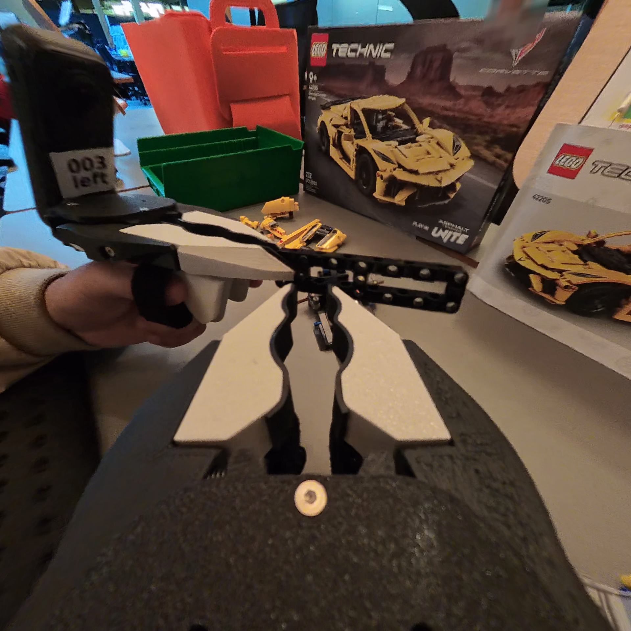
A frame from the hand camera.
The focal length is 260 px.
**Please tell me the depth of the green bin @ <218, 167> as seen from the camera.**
I'd estimate 47 cm.

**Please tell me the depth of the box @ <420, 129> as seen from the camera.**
I'd estimate 39 cm.

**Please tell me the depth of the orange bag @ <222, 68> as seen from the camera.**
I'd estimate 56 cm.

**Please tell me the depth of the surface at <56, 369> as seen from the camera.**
I'd estimate 25 cm.

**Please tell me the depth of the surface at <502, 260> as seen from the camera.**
I'd estimate 32 cm.

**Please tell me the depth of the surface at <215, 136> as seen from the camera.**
I'd estimate 61 cm.

